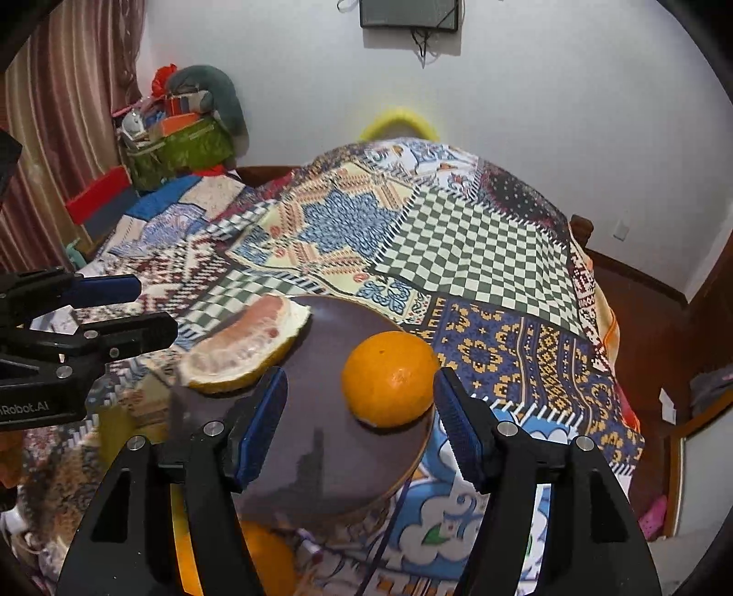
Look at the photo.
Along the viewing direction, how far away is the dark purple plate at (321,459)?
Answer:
16.3 cm
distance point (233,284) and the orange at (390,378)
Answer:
20.8 cm
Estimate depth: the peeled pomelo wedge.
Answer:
19.9 cm
